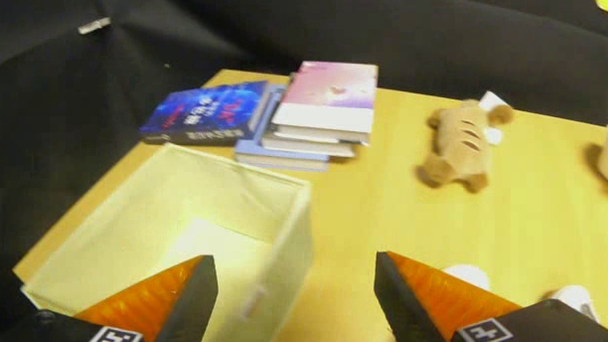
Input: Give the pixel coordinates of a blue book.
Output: (204, 114)
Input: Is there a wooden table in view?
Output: yes
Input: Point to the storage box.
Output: (230, 170)
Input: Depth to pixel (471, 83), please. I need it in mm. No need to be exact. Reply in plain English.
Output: Looks like 691 millimetres.
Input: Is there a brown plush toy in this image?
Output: yes
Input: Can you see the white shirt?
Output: no
